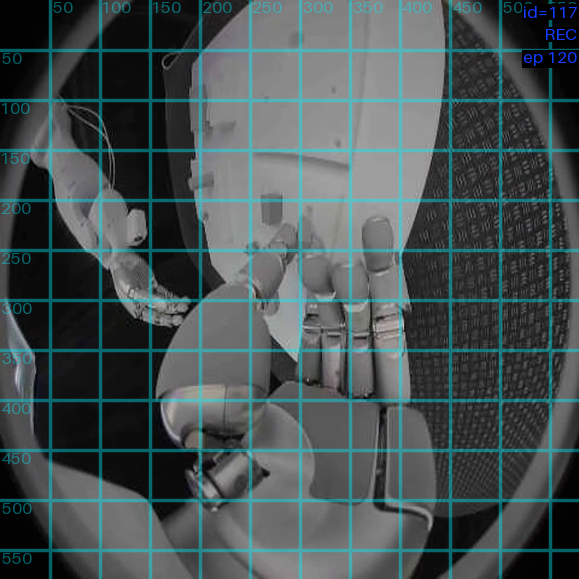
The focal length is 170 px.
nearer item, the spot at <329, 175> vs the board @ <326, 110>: The board @ <326, 110>
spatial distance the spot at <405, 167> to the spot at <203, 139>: 12in
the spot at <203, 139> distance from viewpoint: 9in
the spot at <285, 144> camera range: 5in
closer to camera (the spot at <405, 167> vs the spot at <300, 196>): The spot at <405, 167>
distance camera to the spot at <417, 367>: 5in
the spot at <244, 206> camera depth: 8in
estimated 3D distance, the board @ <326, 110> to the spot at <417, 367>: 8in
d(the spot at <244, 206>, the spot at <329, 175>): 5in
